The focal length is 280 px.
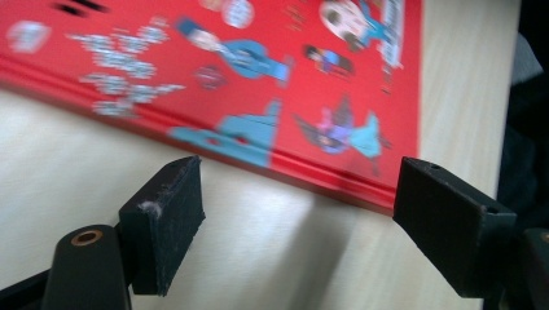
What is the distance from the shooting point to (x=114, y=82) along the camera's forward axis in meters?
0.09

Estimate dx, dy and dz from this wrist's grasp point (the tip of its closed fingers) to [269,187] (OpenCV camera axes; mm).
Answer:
(-11, 6, 2)

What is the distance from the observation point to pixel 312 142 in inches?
4.09

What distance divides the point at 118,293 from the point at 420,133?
15.2cm

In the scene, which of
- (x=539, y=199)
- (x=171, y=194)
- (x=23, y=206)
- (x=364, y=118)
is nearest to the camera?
(x=171, y=194)

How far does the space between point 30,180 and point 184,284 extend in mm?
61

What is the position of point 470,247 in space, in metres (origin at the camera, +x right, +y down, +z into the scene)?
(0.045, 0.021, 0.065)

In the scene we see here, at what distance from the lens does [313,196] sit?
12.0 cm

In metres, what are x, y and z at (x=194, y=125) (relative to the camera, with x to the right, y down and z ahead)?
(-0.027, -0.010, 0.094)

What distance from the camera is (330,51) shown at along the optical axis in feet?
0.40

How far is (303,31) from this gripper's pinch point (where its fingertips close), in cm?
6.2

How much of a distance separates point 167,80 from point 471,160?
0.16 m

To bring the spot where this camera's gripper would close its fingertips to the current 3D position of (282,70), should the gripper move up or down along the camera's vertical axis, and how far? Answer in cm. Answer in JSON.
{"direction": "up", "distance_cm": 4.1}

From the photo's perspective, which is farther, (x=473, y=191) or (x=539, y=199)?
(x=539, y=199)

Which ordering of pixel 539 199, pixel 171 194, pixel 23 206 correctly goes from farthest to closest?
pixel 539 199
pixel 23 206
pixel 171 194

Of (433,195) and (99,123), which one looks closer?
(433,195)

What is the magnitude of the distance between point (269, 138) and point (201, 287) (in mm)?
57

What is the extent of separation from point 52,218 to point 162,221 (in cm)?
5.7

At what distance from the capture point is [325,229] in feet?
0.38

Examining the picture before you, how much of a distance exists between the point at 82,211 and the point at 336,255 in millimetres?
95

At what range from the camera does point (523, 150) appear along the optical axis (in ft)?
0.82

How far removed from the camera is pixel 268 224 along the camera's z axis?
0.362ft

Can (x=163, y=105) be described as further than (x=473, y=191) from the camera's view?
Yes

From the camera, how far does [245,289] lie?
100 mm

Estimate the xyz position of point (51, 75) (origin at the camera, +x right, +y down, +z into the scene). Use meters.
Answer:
(-0.069, -0.025, 0.087)

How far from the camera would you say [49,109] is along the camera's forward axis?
0.10 meters

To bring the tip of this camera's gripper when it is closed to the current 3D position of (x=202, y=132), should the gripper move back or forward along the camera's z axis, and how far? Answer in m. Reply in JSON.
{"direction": "back", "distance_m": 0.019}
